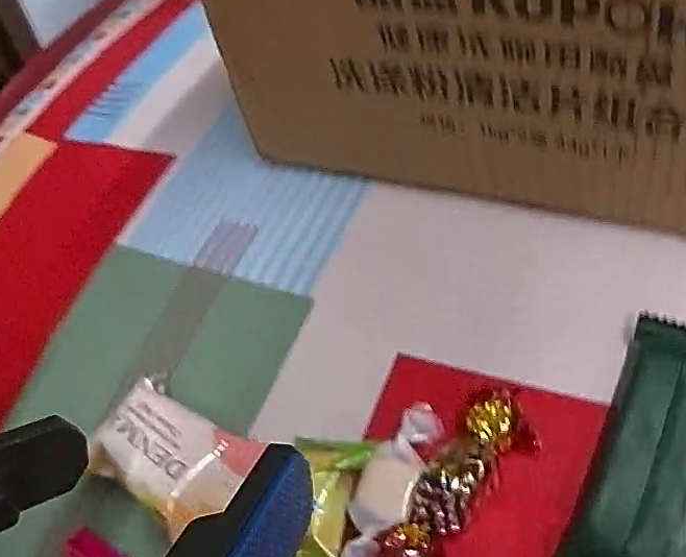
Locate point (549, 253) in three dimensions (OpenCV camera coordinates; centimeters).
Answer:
(7.2, -0.9, 21.5)

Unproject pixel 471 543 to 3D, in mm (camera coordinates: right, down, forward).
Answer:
(33, 73, 164)

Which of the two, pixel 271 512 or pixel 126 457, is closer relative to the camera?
pixel 271 512

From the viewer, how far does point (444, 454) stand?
0.559 feet

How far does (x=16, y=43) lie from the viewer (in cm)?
95.3

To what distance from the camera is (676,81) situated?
0.502ft

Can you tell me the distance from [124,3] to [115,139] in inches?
7.10

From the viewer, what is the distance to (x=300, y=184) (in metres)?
0.267

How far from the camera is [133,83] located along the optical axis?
1.180 ft

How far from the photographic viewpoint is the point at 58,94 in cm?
37.9

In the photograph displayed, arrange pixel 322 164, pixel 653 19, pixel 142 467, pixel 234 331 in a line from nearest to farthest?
pixel 653 19
pixel 142 467
pixel 234 331
pixel 322 164

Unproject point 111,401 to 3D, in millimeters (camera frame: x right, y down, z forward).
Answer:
(-88, 44, 227)

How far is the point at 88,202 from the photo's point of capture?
30.1 cm

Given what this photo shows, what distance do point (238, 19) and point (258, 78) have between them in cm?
2.7

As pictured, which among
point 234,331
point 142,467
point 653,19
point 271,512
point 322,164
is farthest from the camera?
point 322,164

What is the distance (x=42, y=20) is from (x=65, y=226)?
809 mm

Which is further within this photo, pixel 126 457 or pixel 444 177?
pixel 444 177

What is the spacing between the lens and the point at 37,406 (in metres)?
0.236

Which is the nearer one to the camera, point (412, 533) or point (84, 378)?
point (412, 533)

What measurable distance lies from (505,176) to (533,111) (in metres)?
0.035

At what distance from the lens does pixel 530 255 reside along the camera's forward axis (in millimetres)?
217

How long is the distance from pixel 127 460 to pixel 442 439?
94 millimetres

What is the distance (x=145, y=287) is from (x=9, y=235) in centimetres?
11.0
